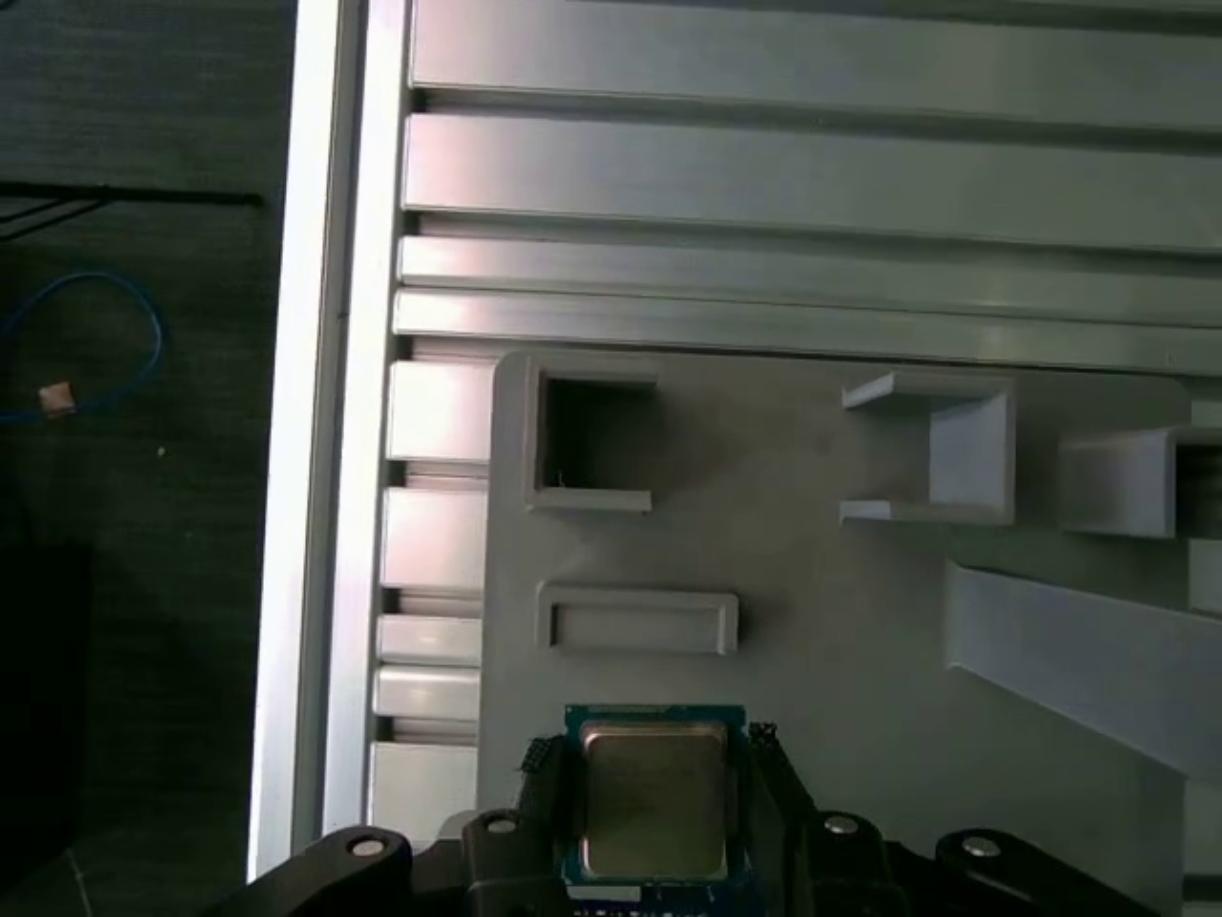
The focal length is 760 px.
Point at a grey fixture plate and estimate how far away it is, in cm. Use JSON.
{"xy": [841, 633], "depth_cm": 22.9}
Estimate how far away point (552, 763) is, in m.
0.141
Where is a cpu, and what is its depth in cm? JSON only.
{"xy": [653, 805], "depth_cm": 14.8}
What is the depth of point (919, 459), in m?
0.231
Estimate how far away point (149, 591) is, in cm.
106.7
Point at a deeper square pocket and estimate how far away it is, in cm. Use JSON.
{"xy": [594, 446], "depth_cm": 22.9}
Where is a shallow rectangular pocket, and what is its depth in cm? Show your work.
Location: (640, 619)
Edges: (536, 616), (737, 622)
Size in the image = sqrt((737 - 536)**2 + (622 - 616)**2) = 201 px
Actual size ~ 5.8 cm
Depth = focal length * actual size / size in the image = 760 * 5.8 / 201 = 21.9 cm
